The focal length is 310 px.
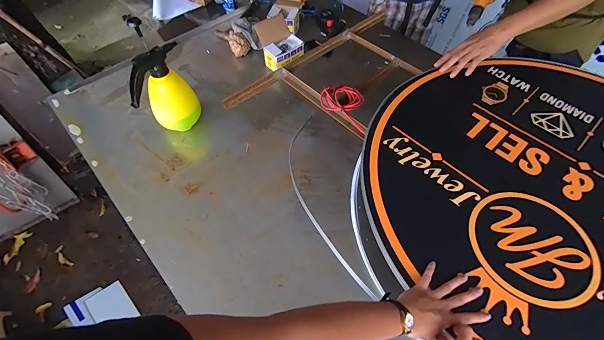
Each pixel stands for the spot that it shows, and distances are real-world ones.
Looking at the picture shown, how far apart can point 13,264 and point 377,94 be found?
1.977m

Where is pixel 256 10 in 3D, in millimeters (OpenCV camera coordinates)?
(-205, -718, 1378)

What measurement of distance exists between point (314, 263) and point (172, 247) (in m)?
0.361

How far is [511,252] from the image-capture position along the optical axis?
61.6 centimetres

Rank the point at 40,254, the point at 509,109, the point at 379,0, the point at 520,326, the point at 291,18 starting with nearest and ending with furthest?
the point at 520,326 < the point at 509,109 < the point at 291,18 < the point at 379,0 < the point at 40,254

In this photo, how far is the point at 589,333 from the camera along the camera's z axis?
21.15 inches

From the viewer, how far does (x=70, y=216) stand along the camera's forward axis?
176.6 centimetres

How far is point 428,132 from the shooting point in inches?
31.04

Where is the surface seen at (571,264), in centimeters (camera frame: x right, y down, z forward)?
(52.7, 18.4, 60.2)

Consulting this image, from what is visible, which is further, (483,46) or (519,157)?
(483,46)

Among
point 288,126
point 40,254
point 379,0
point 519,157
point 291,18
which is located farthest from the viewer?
point 40,254

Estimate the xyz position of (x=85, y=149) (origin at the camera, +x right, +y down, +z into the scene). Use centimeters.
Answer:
(-70.8, -6.6, 100.7)

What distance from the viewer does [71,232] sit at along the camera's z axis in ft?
5.694

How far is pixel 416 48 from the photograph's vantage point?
4.204 feet

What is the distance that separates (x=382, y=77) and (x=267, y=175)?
0.502m

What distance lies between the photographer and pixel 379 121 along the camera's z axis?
808 millimetres

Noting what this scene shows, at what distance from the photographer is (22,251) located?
1643mm

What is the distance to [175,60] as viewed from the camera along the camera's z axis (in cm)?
119.8

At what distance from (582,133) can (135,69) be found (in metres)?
1.166

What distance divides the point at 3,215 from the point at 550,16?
8.238 feet

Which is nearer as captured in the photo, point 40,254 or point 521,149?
point 521,149

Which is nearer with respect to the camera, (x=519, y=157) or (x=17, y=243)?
(x=519, y=157)

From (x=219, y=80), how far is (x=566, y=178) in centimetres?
109.1
